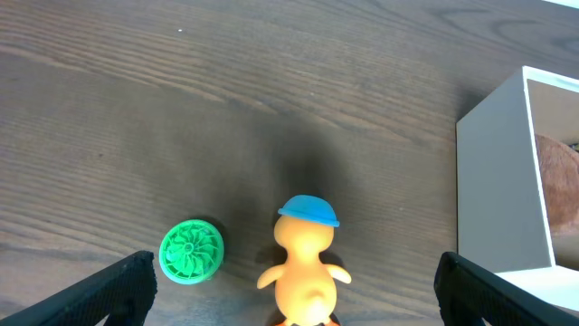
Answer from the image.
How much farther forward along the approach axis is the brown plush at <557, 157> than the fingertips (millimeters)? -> 156 millimeters ahead.
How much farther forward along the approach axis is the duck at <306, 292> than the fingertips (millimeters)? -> 82 millimeters ahead.
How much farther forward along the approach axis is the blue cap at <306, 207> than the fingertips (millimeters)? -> 135 millimeters ahead.
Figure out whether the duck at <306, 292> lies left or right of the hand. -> right
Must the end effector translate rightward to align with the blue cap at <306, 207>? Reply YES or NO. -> YES.
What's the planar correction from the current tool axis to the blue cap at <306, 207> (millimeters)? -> The sideways and vertical offset from the gripper's axis to the blue cap at <306, 207> is 13 millimeters to the right and 70 millimeters down.
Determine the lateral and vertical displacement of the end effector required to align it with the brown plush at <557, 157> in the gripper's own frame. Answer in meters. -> Go 0.228 meters to the right and 0.032 meters down.
